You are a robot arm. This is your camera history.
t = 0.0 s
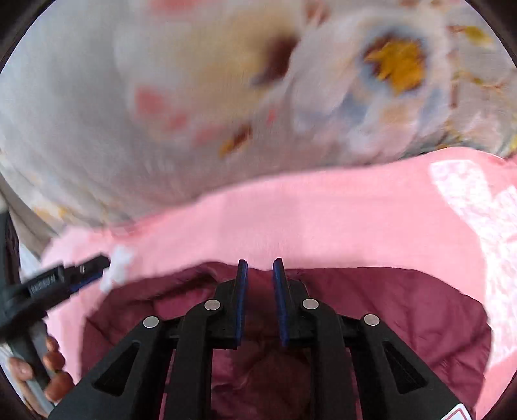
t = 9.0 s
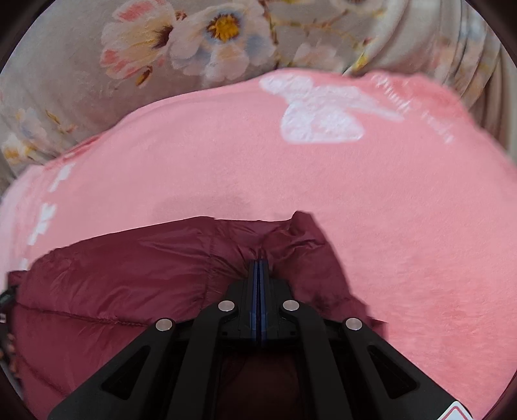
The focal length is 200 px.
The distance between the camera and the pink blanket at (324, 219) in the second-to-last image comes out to 19 cm.
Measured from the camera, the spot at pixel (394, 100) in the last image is 32 cm away.
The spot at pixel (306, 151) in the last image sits 22 cm from the camera.
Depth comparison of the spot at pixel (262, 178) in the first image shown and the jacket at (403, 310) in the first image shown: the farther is the spot at pixel (262, 178) in the first image shown.
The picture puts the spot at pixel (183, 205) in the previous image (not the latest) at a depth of 30 cm.
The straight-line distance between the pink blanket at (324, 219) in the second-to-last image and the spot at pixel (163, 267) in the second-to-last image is 21 cm.
